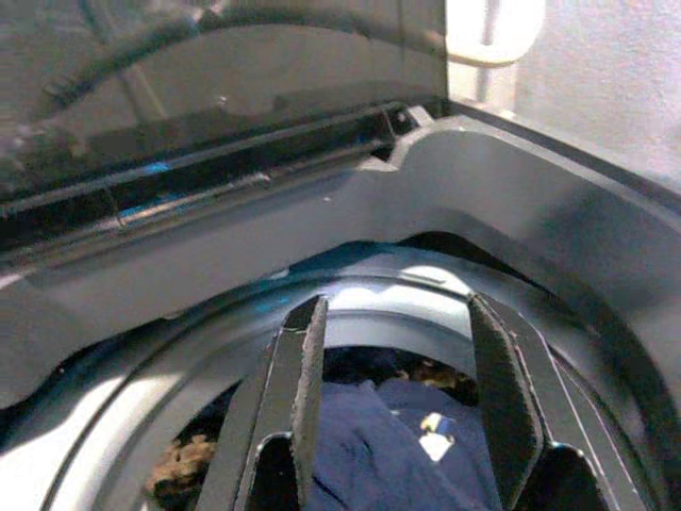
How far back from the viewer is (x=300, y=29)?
10.99 inches

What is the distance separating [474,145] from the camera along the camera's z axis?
0.31 m

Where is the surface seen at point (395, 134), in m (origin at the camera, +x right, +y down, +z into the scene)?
(0.038, -0.090, 0.325)

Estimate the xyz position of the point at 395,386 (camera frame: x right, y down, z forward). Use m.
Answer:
(0.050, 0.130, 0.427)

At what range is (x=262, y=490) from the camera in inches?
2.60

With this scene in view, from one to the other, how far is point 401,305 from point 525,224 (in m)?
0.14

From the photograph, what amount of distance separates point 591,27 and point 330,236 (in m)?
0.50

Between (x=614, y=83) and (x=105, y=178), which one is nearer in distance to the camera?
(x=105, y=178)

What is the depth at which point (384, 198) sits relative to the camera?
323 millimetres

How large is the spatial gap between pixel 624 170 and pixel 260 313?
0.27 metres

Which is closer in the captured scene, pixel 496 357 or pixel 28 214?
pixel 496 357

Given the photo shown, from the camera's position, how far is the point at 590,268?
0.870ft

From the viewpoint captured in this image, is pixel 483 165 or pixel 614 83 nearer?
pixel 483 165

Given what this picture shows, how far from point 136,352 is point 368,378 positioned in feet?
0.72

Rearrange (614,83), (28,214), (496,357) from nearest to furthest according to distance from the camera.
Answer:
(496,357) < (28,214) < (614,83)

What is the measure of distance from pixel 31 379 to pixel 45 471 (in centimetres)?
5.9

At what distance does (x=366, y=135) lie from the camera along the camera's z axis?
322 millimetres

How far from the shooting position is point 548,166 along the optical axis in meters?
0.28

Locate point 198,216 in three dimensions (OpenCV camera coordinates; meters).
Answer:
(-0.092, -0.024, 0.275)

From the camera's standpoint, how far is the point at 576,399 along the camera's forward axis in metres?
0.07

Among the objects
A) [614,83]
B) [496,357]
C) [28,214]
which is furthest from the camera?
[614,83]

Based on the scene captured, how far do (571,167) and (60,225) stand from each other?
307 millimetres

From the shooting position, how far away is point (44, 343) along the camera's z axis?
0.891 feet
